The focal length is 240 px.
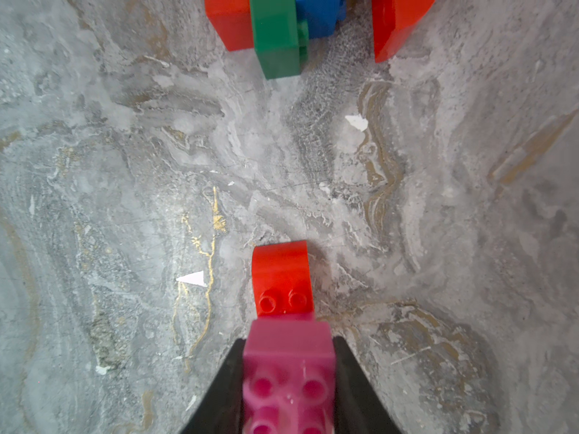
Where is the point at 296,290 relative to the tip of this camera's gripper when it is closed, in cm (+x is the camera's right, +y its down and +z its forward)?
(0.2, -1.5, 2.7)

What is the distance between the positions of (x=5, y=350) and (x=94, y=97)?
0.179 m

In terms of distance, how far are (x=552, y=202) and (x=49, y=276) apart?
1.017 ft

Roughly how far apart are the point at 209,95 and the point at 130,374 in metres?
0.181

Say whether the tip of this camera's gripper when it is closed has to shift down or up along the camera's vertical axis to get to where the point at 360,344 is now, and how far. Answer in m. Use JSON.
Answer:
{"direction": "down", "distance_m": 0.026}

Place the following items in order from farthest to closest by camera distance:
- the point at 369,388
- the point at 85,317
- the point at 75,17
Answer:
the point at 85,317
the point at 75,17
the point at 369,388

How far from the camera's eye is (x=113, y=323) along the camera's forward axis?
0.539 ft

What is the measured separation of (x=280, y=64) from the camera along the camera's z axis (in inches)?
4.67

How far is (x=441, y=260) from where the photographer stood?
0.143 meters

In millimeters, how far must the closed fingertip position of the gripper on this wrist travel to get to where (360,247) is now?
72

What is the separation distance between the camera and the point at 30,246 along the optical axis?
160 millimetres

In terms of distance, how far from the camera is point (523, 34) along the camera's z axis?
123mm

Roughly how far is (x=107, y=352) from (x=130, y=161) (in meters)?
0.123

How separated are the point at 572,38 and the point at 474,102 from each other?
0.174 ft

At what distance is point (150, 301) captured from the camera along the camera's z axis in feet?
0.524

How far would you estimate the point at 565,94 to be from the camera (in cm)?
12.6

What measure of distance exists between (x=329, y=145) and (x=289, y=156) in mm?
24

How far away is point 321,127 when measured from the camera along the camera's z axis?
136mm

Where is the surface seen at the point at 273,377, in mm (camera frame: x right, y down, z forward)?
(-5, 46, 75)

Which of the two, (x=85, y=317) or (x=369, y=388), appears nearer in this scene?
(x=369, y=388)

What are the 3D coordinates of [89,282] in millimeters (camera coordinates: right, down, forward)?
(-131, 40, 161)

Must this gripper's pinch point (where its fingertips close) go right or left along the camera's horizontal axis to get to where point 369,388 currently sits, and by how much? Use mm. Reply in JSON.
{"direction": "right", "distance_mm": 21}

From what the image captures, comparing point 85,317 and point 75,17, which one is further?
point 85,317

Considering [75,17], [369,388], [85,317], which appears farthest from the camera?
[85,317]

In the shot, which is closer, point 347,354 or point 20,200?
point 347,354

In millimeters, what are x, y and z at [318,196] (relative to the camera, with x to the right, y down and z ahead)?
(17, -11, 142)

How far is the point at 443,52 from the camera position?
0.416ft
